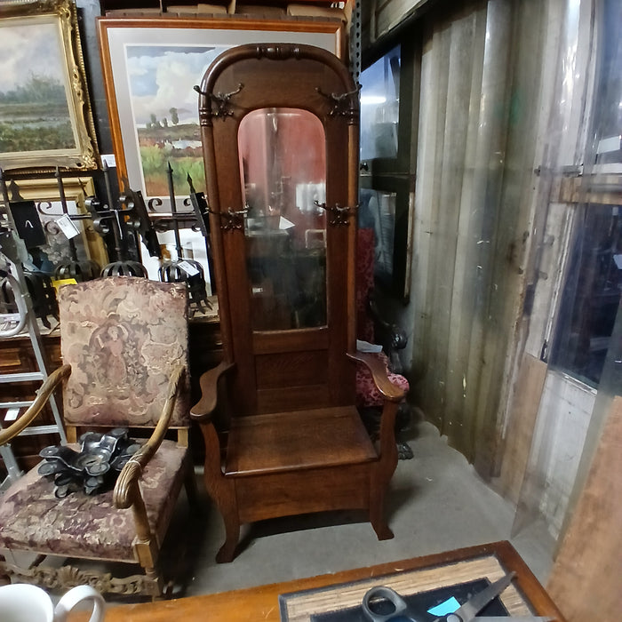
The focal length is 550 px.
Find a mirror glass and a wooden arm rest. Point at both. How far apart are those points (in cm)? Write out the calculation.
Mirror glass: at (284, 217), depth ≈ 215.7 cm
Wooden arm rest: at (148, 449), depth ≈ 181.1 cm
Difference in the image plane ≈ 93.5 cm
Depth difference = 215.7 − 181.1 = 34.6 cm
Total distance = √(difference in the image plane² + depth difference²) = √(93.5² + 34.6²) = 99.7 cm
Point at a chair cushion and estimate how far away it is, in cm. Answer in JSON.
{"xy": [122, 349], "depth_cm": 210.6}
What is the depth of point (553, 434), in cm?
207.7
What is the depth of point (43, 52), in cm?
230.0
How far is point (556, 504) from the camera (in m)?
2.098
